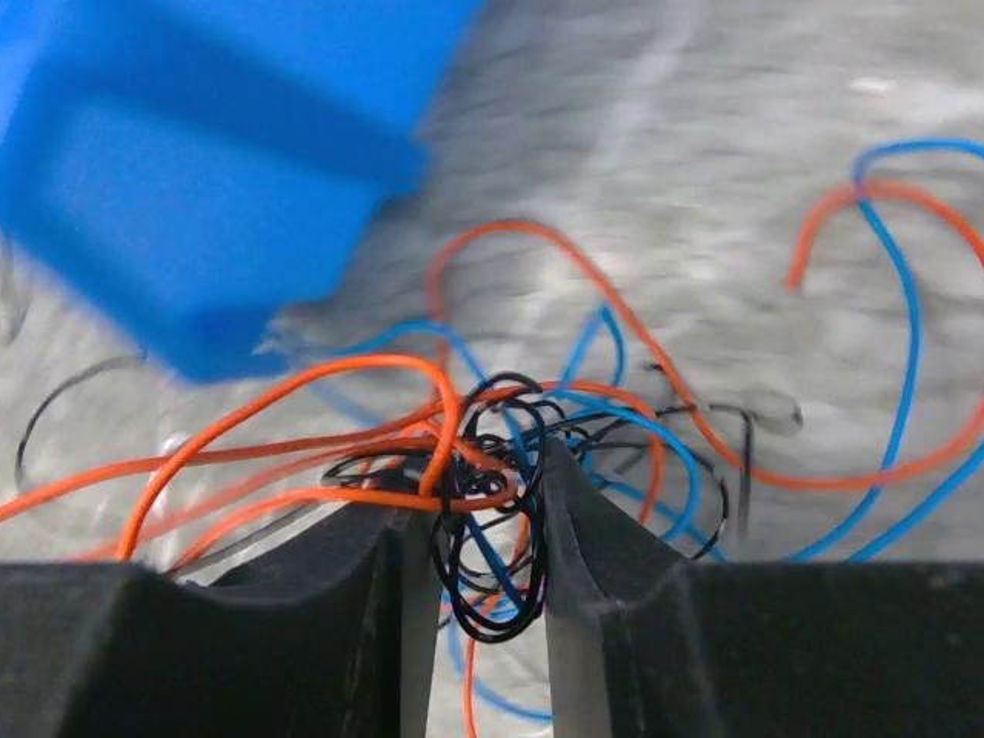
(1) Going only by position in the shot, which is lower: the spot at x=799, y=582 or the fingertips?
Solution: the spot at x=799, y=582
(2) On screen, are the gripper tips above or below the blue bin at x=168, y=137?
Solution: below
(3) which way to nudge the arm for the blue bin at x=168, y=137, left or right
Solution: left
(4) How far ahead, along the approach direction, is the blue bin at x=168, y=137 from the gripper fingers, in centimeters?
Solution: 2.3
